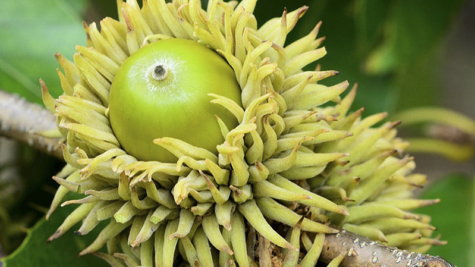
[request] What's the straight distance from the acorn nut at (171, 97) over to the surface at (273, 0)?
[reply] Around 0.123 m.
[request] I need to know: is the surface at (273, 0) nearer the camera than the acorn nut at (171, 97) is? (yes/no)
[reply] No.
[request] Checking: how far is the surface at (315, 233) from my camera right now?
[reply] Around 0.149 m.
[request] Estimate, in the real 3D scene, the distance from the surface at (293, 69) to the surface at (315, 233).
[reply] Around 0.025 m.
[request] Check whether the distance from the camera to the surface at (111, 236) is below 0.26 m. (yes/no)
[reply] Yes.
